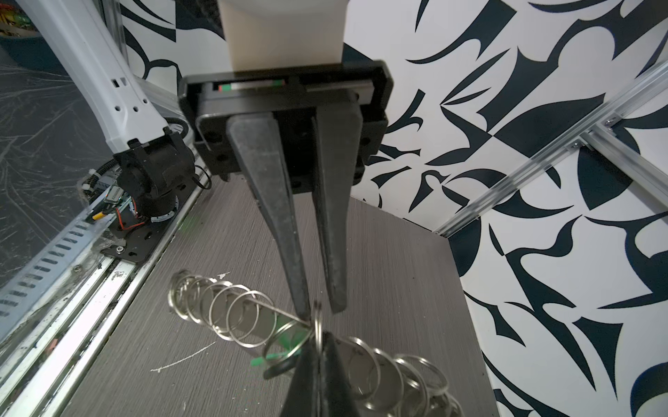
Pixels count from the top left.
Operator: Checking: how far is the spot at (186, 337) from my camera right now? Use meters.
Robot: About 0.336 meters
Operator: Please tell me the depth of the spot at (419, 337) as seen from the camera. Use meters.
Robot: About 0.500 meters
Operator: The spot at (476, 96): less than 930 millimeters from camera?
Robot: Yes
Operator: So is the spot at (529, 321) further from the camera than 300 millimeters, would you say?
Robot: Yes
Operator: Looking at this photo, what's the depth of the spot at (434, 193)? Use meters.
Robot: About 0.726 meters
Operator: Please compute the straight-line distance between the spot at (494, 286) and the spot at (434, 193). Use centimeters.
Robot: About 28.2 centimeters
